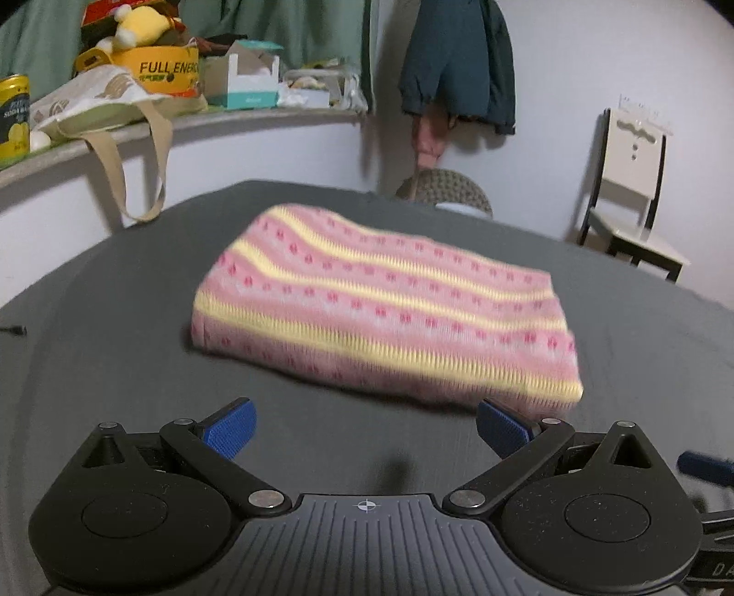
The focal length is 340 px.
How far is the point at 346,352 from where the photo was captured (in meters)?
0.196

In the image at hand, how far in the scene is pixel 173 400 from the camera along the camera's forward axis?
0.188 metres

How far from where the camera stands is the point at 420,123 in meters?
1.140

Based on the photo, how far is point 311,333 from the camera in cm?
19.8

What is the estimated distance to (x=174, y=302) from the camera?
273mm

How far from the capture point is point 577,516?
0.048m

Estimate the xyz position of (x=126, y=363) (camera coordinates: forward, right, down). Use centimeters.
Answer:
(20.6, -17.5, 3.2)

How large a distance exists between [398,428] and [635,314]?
366mm

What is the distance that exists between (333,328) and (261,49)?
0.797 meters

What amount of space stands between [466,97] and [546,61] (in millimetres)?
617

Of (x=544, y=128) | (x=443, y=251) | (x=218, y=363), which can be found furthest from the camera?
(x=544, y=128)

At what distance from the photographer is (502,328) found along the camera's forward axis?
209 mm

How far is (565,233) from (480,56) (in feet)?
3.137

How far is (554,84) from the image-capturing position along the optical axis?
3.613ft

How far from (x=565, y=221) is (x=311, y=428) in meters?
1.705

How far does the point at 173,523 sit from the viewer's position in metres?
0.047

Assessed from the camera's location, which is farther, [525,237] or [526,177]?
[526,177]

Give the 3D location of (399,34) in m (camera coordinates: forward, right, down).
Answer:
(1.093, 0.149, -1.231)

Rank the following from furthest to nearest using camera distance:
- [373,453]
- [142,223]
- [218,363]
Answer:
[142,223], [218,363], [373,453]

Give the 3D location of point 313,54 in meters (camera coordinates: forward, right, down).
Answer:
(0.951, -0.186, -0.951)

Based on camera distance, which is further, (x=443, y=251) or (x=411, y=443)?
(x=443, y=251)

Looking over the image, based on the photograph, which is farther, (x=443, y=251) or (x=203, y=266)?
(x=203, y=266)

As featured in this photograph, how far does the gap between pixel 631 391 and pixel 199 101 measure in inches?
28.07
